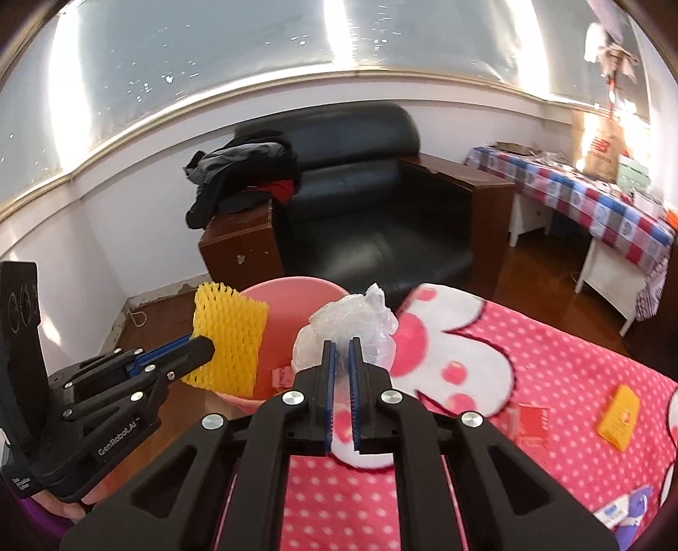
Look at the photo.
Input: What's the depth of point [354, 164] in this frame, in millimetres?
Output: 1019 mm
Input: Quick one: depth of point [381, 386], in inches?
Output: 3.5 in
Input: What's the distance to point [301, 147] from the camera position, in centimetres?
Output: 95.7 cm
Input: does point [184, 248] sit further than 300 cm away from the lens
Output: no
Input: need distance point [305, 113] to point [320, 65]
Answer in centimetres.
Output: 28.8 cm
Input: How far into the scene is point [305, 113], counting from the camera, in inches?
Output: 38.2 in
